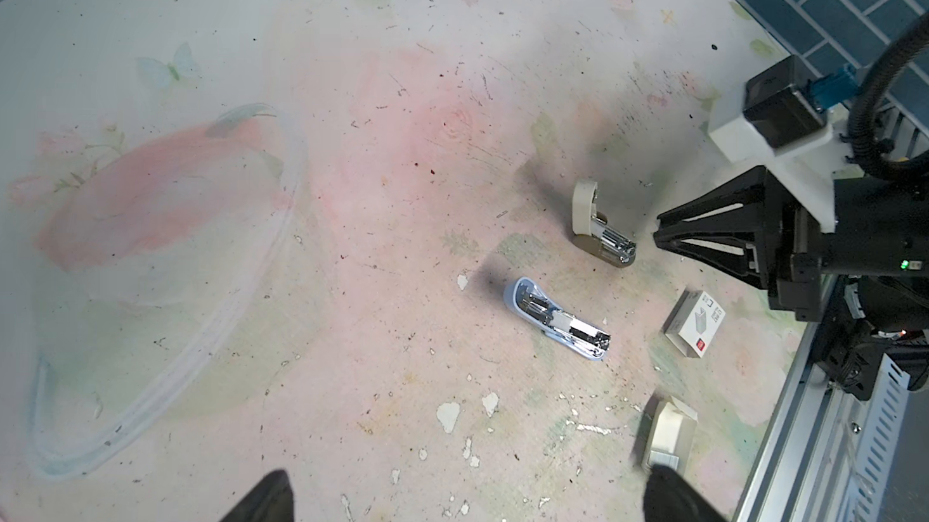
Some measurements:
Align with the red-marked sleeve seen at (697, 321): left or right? right
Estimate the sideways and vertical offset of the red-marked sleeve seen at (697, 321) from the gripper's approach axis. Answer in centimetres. right 21.9 centimetres and down 15.5 centimetres
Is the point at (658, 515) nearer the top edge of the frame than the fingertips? no
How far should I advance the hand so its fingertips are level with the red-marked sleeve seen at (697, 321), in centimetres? 25.9 centimetres
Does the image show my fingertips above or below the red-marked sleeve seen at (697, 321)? below
